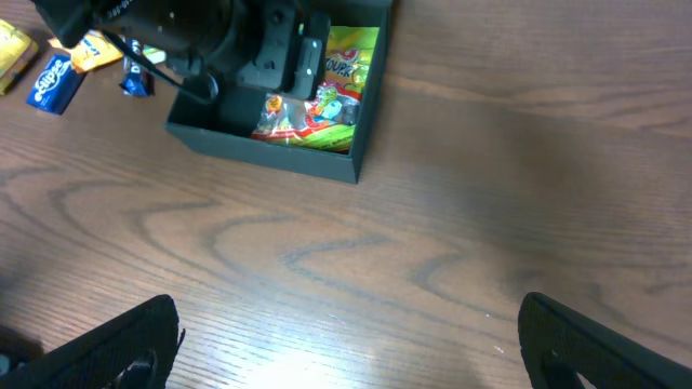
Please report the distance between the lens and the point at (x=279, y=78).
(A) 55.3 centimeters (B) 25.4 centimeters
B

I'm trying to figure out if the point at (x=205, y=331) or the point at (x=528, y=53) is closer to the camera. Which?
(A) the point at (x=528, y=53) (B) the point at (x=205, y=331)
B

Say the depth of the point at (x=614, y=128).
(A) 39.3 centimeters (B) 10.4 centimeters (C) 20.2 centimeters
A

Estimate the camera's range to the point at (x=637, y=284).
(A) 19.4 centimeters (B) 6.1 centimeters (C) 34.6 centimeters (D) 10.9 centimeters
C

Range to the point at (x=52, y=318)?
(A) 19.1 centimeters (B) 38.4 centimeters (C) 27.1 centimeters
B

